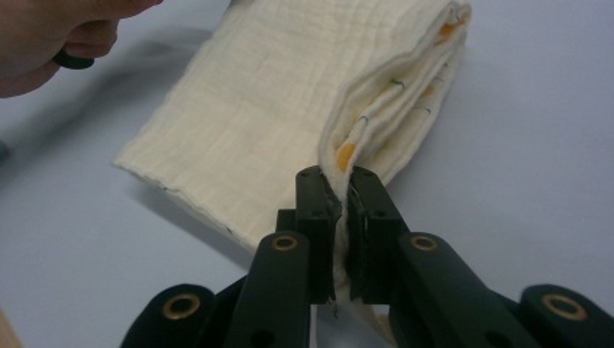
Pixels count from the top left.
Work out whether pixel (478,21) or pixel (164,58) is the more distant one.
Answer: Between pixel (478,21) and pixel (164,58), the more distant from the lens is pixel (164,58).
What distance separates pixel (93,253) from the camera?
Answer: The depth of pixel (93,253) is 169mm.
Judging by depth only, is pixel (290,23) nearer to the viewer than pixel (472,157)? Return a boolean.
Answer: false
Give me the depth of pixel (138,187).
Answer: The range from the camera to pixel (138,187) is 186mm.
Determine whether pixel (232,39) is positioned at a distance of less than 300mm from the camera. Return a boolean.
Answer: true
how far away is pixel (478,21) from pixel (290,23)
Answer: The distance separating pixel (290,23) and pixel (478,21) is roughly 107mm.
